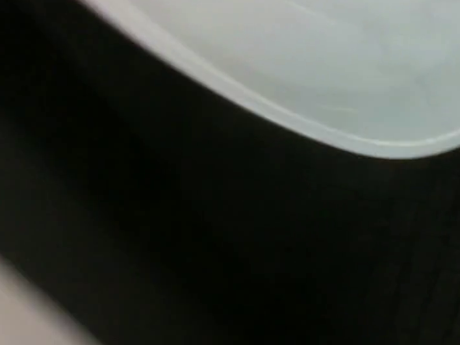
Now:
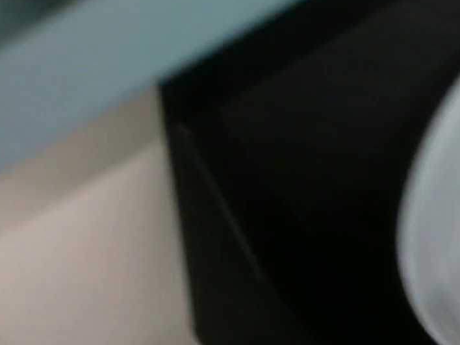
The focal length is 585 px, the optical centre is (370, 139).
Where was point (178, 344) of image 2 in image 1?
out of view
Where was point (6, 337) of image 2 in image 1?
out of view
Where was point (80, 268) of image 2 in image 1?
out of view
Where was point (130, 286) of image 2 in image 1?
out of view
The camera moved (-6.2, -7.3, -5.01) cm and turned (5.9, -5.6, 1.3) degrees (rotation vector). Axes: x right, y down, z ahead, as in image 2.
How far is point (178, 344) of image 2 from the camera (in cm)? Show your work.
Same point in image 1: out of view, so can't triangulate
Depth ≈ 18.7 cm
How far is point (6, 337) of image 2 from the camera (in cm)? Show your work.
Same point in image 1: out of view, so can't triangulate
Depth ≈ 17.9 cm
